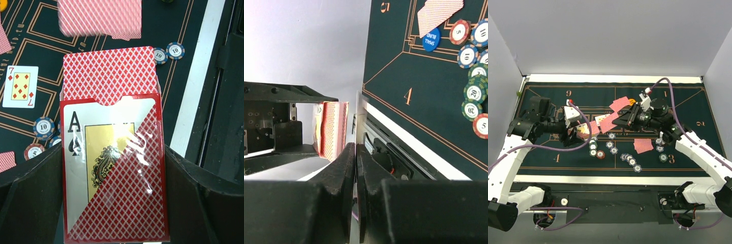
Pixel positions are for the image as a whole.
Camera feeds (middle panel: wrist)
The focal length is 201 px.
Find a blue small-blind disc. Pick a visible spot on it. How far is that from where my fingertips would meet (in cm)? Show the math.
Where the fingertips would meet: pixel (355, 146), depth ~ 14.9 cm
Blue small-blind disc: pixel (431, 38), depth ~ 41.3 cm
Ahead = object depth - fingertip depth = 41.3 - 14.9 = 26.4 cm
Right of the fingertips ~ 15.3 cm
Down from the fingertips ~ -19.0 cm
Distance = sqrt(ahead**2 + right**2 + down**2) = sqrt(26.4**2 + 15.3**2 + (-19.0)**2) = 35.9 cm
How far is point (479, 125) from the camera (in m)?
0.318
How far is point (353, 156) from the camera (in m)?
0.121
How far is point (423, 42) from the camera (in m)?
0.436
